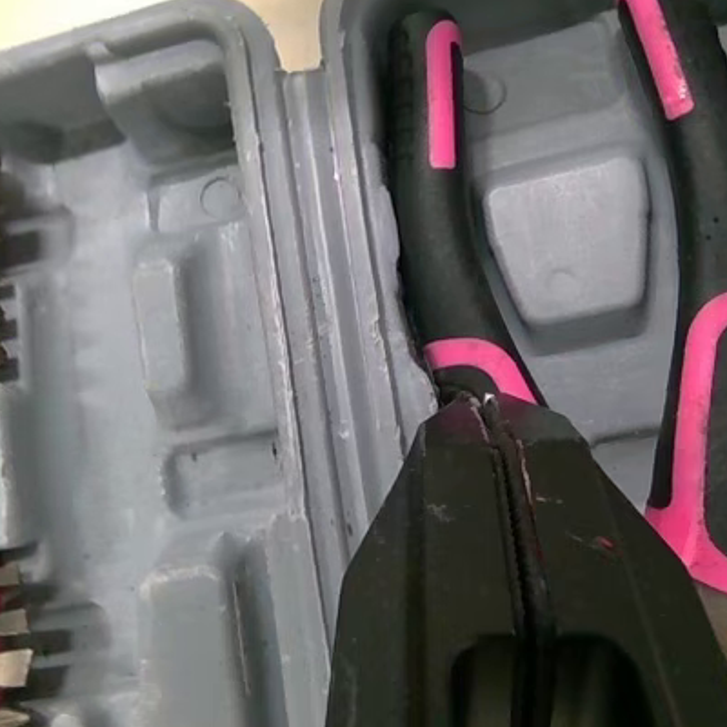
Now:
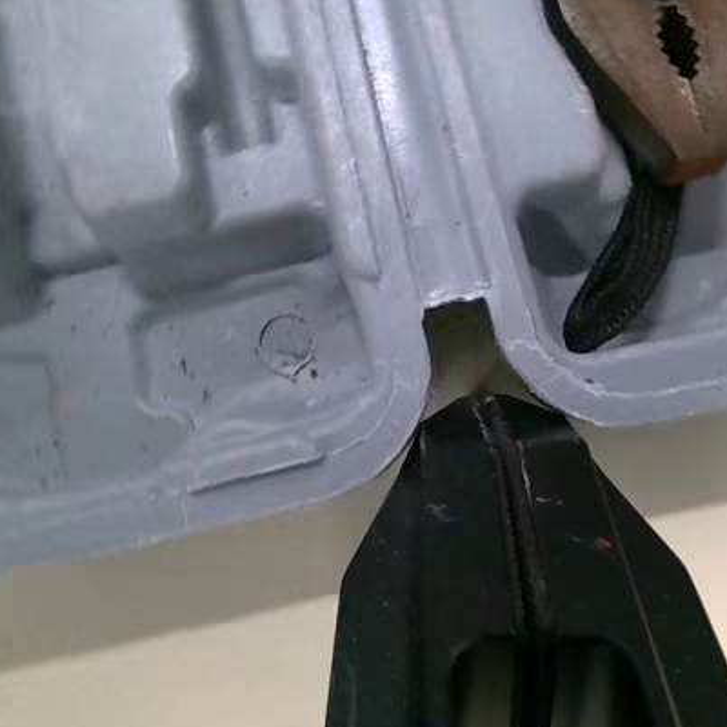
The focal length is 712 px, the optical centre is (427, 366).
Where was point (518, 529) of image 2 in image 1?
on the gripper
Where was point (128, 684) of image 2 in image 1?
out of view
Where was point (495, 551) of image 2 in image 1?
on the gripper
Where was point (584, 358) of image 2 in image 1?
out of view
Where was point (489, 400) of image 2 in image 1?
on the gripper
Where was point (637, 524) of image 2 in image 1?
on the gripper
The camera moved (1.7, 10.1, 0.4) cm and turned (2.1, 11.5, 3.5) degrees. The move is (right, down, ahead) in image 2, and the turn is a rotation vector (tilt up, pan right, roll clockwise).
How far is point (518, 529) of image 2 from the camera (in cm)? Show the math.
In image 1: it moves with the camera, so can't triangulate
Depth ≈ 6.7 cm
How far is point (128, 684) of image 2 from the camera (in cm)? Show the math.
In image 1: out of view, so can't triangulate
Depth ≈ 9.5 cm
